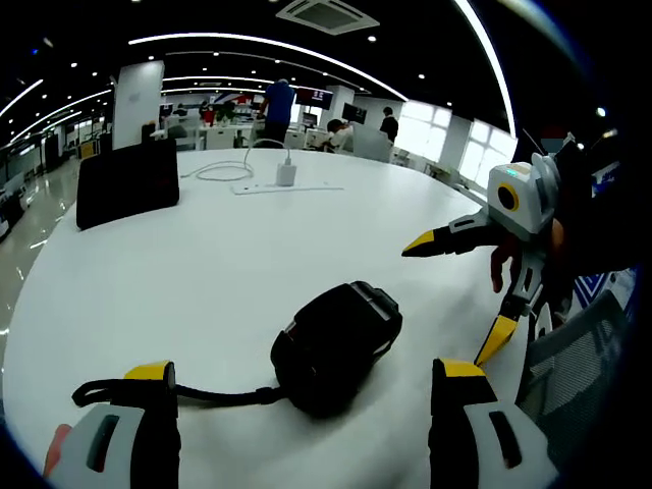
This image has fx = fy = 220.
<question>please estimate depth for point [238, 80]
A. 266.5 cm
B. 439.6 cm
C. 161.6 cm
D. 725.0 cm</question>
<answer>B</answer>
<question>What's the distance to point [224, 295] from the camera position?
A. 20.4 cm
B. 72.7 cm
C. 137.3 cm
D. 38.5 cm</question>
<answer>A</answer>
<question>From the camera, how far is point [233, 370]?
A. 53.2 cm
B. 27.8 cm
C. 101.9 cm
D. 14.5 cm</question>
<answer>D</answer>
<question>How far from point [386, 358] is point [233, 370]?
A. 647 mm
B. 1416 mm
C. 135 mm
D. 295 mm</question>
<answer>C</answer>
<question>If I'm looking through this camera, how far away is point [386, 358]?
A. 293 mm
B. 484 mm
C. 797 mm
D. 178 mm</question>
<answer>D</answer>
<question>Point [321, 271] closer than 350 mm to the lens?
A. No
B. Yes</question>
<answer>B</answer>
